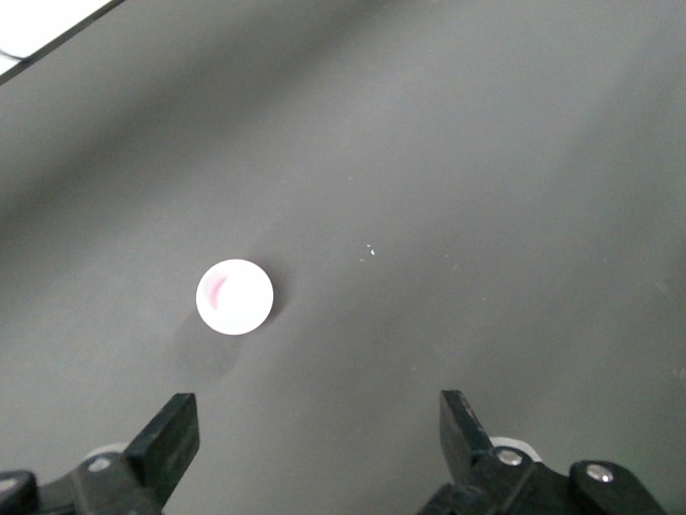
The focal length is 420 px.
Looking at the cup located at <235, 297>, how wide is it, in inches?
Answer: 3.1 inches.
